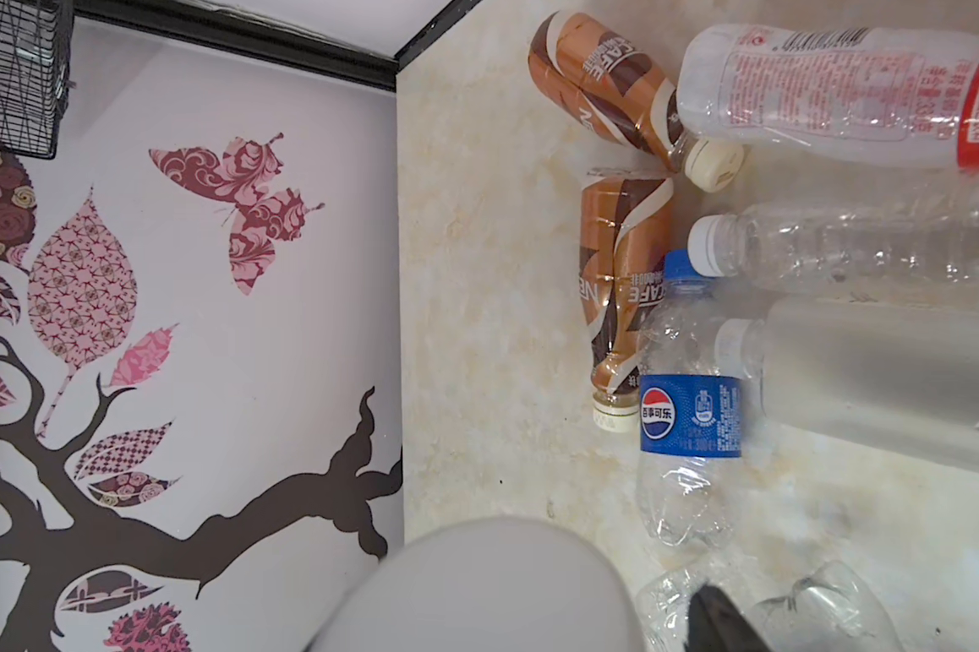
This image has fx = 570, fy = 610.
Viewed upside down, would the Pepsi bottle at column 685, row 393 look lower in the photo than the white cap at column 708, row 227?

No.

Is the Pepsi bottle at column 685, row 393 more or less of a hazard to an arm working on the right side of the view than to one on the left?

More.

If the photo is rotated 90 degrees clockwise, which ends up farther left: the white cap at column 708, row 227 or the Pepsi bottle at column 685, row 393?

The Pepsi bottle.

